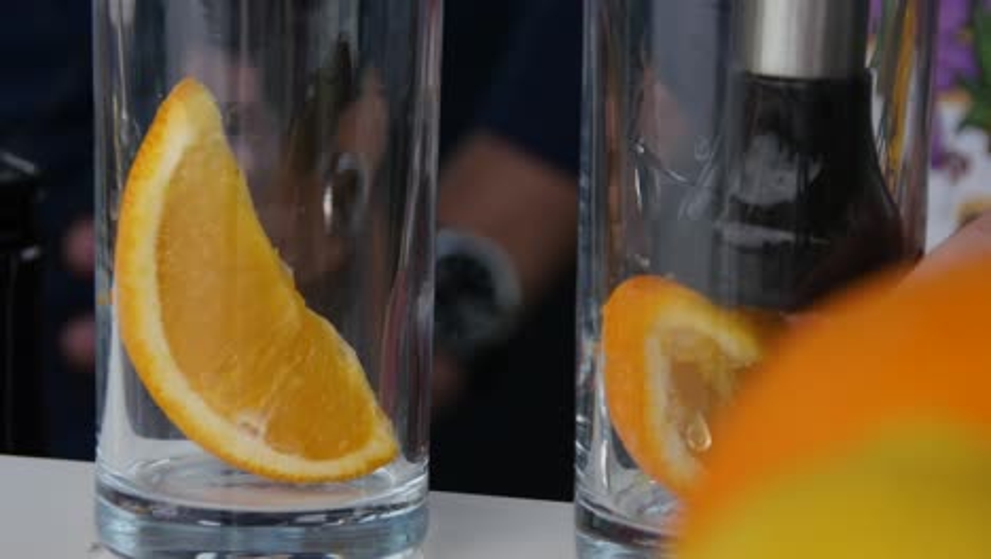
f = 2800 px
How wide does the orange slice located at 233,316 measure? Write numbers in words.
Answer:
three centimetres
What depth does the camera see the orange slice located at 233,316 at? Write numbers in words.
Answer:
forty-five centimetres
